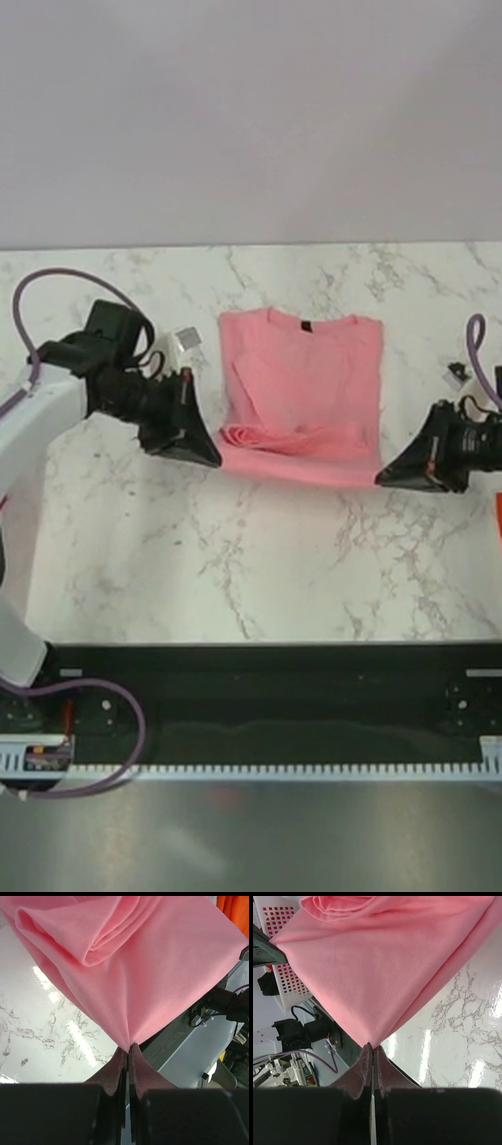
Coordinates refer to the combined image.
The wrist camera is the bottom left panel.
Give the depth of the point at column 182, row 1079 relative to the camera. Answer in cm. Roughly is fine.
71 cm
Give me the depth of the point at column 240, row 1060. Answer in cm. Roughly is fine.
346 cm
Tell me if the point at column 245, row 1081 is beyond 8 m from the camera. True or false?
False
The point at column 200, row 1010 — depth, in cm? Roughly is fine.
53 cm
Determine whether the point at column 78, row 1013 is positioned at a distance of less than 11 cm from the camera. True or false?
False
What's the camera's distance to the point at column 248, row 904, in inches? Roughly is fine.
17 in
